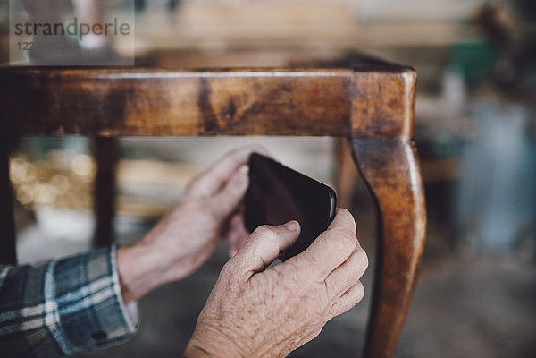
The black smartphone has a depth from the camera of 71 cm.
